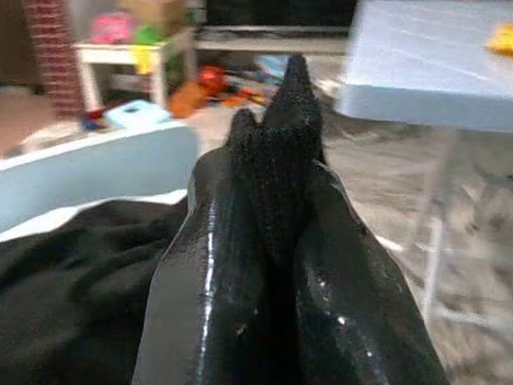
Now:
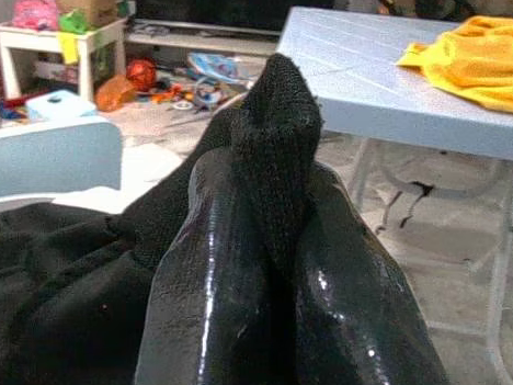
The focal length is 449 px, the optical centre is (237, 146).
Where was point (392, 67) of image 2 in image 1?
[480, 51]
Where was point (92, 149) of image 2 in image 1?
[170, 153]
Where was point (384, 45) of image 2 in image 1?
[466, 29]
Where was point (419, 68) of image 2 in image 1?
[510, 50]
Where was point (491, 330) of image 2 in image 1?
out of view
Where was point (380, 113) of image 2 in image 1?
[469, 100]
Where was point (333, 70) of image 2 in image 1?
[412, 59]
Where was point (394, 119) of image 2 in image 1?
[484, 106]
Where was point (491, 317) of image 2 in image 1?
out of view
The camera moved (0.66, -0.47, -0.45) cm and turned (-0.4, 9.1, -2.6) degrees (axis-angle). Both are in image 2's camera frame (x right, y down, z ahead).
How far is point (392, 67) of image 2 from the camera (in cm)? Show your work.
Same point in image 1: (480, 51)
Lens distortion: small
With the camera's turn undone = (480, 51) rotated by (0.4, -9.1, 2.6) degrees = (398, 63)
Parallax in x = 398 − 392 = 6 px, too small to triangulate
Estimated depth ≈ 70.3 cm
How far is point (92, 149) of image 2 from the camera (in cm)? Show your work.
Same point in image 1: (170, 153)
Lens distortion: small
With the camera's turn undone = (170, 153) rotated by (0.4, -9.1, 2.6) degrees = (95, 145)
Parallax in y = 145 − 149 = -4 px, too small to triangulate
Estimated depth ≈ 70.1 cm
